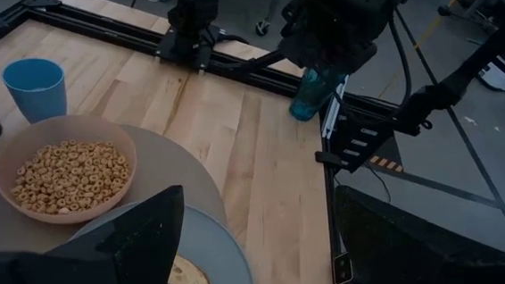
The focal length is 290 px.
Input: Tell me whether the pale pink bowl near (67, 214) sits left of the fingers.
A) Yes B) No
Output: A
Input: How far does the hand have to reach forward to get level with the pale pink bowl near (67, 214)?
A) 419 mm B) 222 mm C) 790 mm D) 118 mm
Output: B
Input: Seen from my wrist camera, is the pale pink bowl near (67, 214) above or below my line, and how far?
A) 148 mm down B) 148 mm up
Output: A
